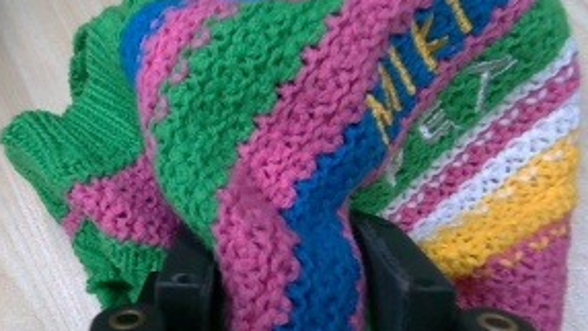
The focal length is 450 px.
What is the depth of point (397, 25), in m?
0.076
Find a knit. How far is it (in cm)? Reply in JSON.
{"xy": [299, 95], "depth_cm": 7.6}
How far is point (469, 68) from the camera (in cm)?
8.4
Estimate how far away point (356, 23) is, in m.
0.074
